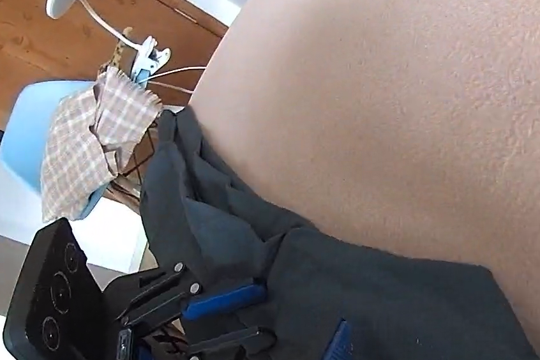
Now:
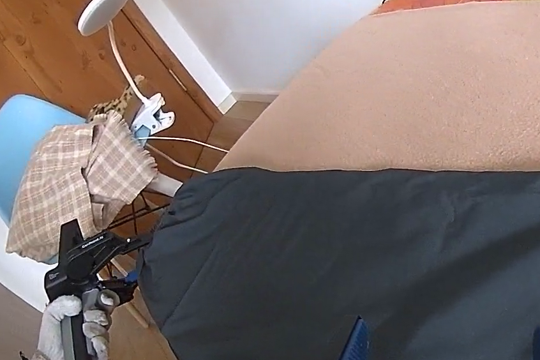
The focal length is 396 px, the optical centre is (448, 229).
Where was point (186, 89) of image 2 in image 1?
[194, 20]
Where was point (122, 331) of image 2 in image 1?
hidden
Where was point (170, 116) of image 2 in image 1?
[166, 52]
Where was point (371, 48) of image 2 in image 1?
out of view
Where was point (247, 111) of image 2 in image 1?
hidden
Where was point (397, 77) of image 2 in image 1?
out of view
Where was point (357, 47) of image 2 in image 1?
out of view
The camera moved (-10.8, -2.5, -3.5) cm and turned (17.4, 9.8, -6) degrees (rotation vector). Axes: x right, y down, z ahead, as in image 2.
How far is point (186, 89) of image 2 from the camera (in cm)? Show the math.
Same point in image 1: (194, 20)
Lens distortion: too large to triangulate
Depth ≈ 138.0 cm
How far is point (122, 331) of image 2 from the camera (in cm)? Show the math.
Same point in image 1: hidden, so can't triangulate
Depth ≈ 105.0 cm
